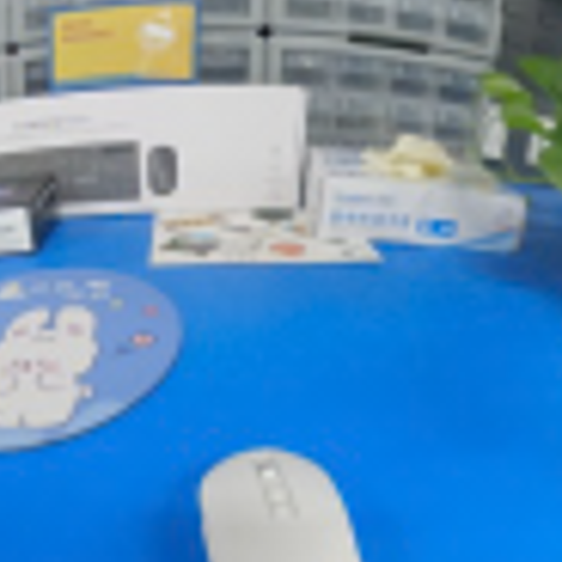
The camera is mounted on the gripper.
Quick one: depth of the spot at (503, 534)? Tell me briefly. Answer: The depth of the spot at (503, 534) is 22.5 centimetres.
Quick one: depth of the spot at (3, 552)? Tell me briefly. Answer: The depth of the spot at (3, 552) is 19.5 centimetres.
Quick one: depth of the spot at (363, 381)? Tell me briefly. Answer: The depth of the spot at (363, 381) is 32.8 centimetres.
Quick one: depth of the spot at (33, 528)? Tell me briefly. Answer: The depth of the spot at (33, 528) is 21.0 centimetres.
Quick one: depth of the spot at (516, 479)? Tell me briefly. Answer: The depth of the spot at (516, 479) is 25.8 centimetres.
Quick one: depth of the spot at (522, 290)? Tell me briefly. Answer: The depth of the spot at (522, 290) is 46.8 centimetres.
